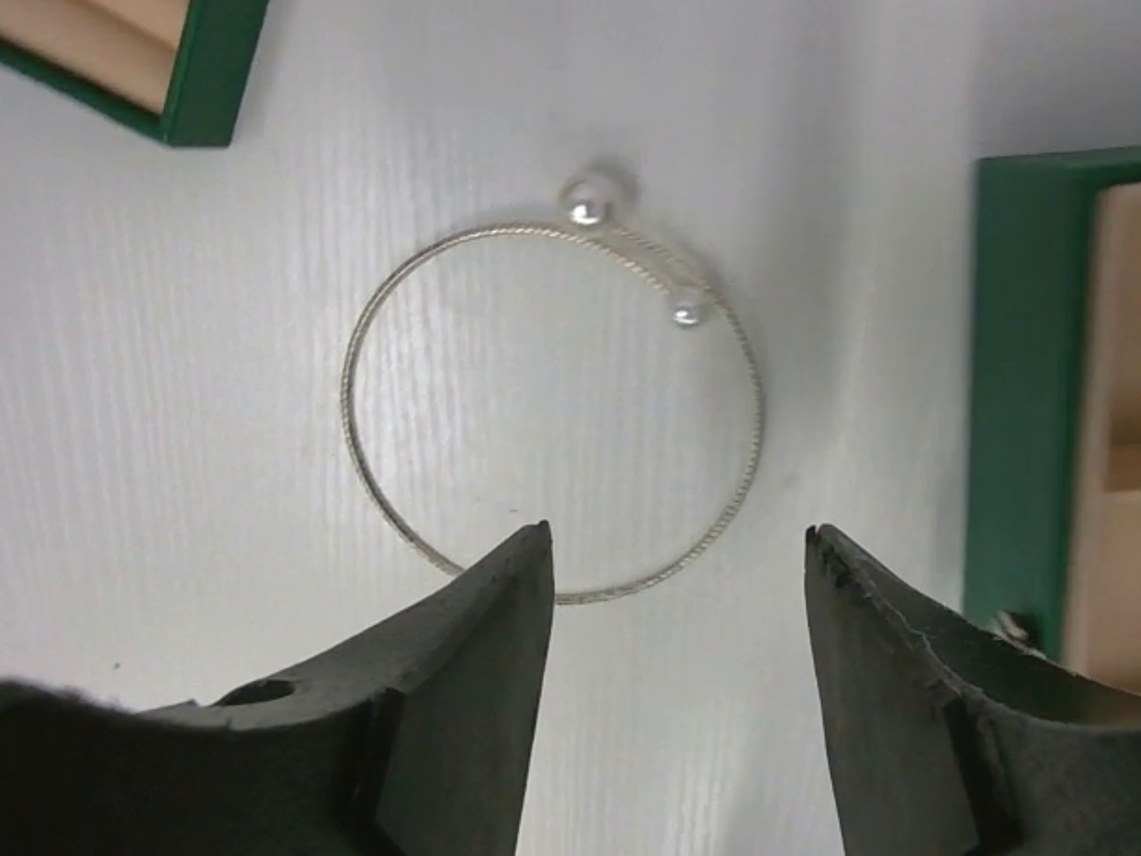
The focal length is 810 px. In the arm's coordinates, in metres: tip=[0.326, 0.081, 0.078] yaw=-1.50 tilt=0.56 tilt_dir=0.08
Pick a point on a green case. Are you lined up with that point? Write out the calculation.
Green case: pixel (1041, 190)
Going straight down, the gripper lands at: (680, 428)
Offset right in the picture ≈ 0.071 m
Offset up in the picture ≈ 0.061 m
Picture right, in the arm's axes = (cos(yaw), sin(yaw)) = (cos(-1.50), sin(-1.50)) = (0.071, -0.997)
Picture up, in the arm's axes = (-sin(yaw), cos(yaw)) = (0.997, 0.071)
Move = offset right × picture right + offset up × picture up = 0.071 × (0.071, -0.997) + 0.061 × (0.997, 0.071) = (0.066, -0.066) m
New position = tip + move = (0.326, 0.081) + (0.066, -0.066) = (0.392, 0.015) m
Length of the move = √(0.066² + (-0.066)²) = 0.093 m
Lined up (within 0.02 m)? 0.093 ≥ 0.02, so no
